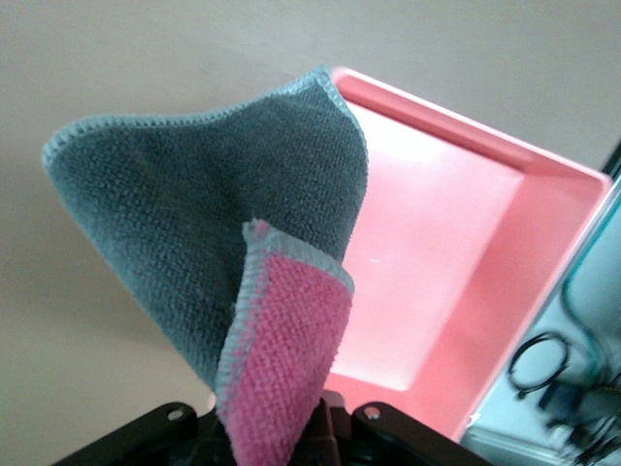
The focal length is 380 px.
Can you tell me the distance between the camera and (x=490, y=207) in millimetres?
403

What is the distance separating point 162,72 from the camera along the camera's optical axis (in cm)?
34.7

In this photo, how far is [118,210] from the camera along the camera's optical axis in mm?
139

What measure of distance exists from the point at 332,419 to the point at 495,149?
34.8 cm

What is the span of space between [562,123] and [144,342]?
51.5 cm

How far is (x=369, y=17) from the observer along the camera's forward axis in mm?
340

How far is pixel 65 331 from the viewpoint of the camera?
1.404 ft

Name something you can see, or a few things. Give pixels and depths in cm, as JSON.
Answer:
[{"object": "cloth", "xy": [194, 223], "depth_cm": 15.7}, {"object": "bin", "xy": [455, 262], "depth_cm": 42.2}]

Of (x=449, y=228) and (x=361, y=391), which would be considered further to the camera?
(x=361, y=391)

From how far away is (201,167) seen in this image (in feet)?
0.576

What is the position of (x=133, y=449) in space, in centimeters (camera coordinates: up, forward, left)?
(-5.5, 9.5, 4.6)

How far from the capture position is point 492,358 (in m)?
0.375

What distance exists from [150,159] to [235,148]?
0.039m

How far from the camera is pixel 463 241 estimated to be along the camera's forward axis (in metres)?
0.414

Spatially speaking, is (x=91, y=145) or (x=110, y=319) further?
(x=110, y=319)

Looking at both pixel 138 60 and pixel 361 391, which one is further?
pixel 361 391

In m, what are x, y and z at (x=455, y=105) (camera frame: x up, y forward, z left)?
(0.127, 0.367, -0.140)

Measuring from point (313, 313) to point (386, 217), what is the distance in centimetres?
29.7
